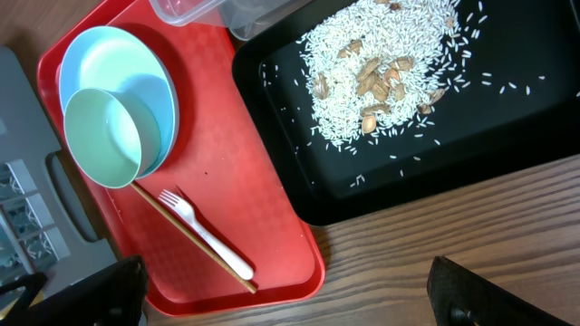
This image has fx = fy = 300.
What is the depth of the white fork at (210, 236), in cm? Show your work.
Actual span ≈ 16.1 cm
Opposite edges: (163, 191), (252, 276)
Span in pixels = √((252 - 163)² + (276 - 191)²) = 123 px
Distance = focal length · actual span / span in pixels = 300 · 16.1 / 123 = 39.3 cm
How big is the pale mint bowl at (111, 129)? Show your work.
Actual span ≈ 11.8 cm
Opposite edges: (76, 92), (142, 172)
Span in pixels = √((142 - 76)² + (172 - 92)²) = 104 px
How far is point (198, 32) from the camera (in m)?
0.316
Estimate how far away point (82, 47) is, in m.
0.354
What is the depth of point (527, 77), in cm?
23.1
